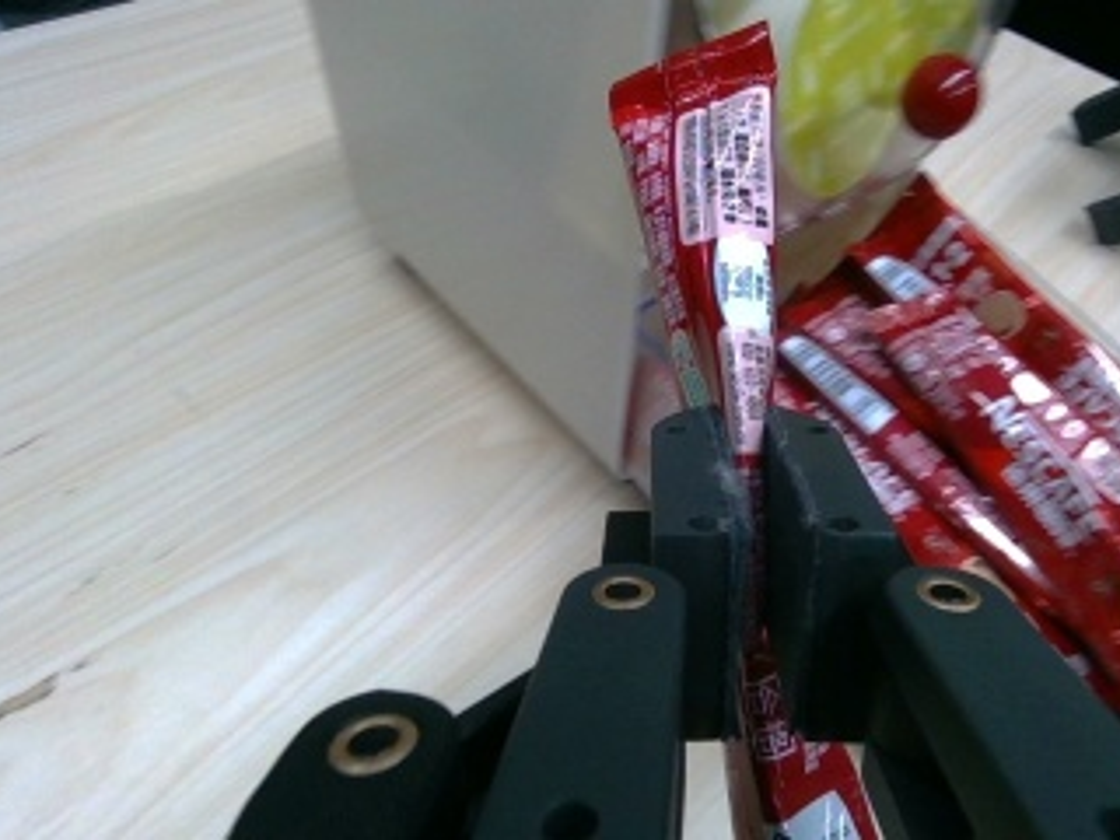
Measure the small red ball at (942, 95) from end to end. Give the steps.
True size ~ 1.6 cm
Opposite edges: (915, 68), (967, 120)
Size in pixels = sqrt((967 - 915)**2 + (120 - 68)**2) = 74 px
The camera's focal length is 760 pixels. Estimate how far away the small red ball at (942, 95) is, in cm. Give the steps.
Distance = focal length * true size / size in pixels = 760 * 1.6 / 74 = 16.4 cm
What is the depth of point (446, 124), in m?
0.20
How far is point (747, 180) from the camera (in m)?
0.10
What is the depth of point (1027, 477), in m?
0.19
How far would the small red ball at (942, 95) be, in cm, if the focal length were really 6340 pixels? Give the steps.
Distance = focal length * true size / size in pixels = 6340 * 1.6 / 74 = 137.1 cm
